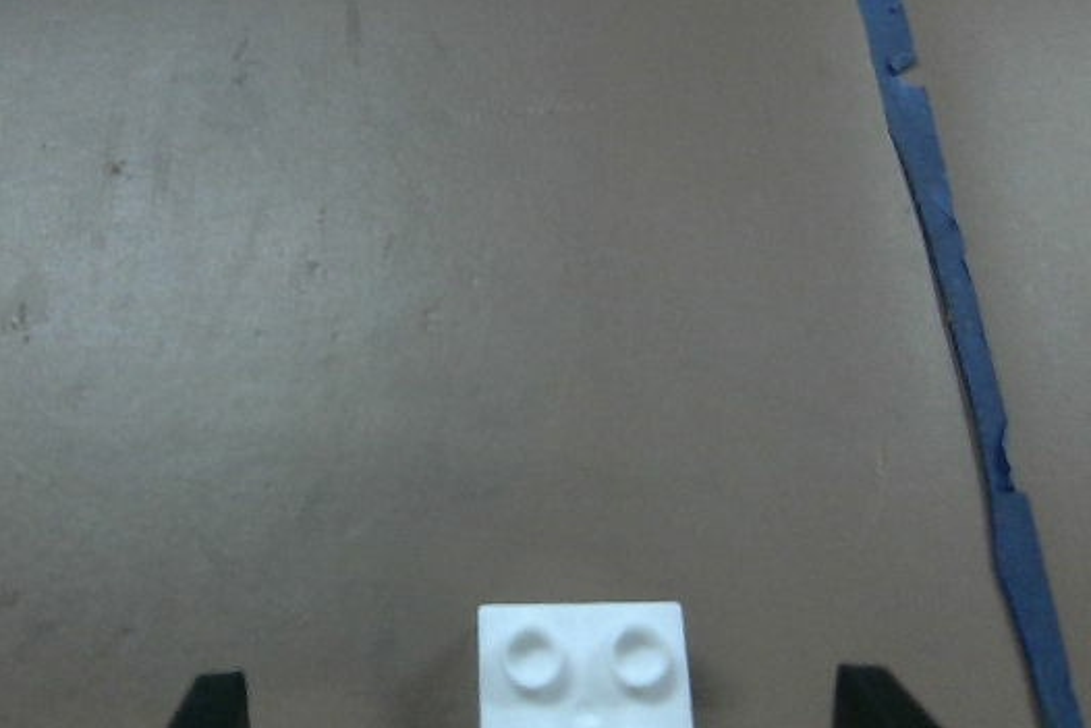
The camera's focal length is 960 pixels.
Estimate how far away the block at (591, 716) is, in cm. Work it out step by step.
Physical size ≈ 3.1 cm
Endpoints: (482, 719), (691, 715)
Size in pixels = √((691 - 482)² + (719 - 715)²) = 209 px
Depth = focal length × physical size / size in pixels = 960 × 3.1 / 209 = 14.2 cm
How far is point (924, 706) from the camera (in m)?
0.16
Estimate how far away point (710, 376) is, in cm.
18.6
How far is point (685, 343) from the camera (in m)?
0.19
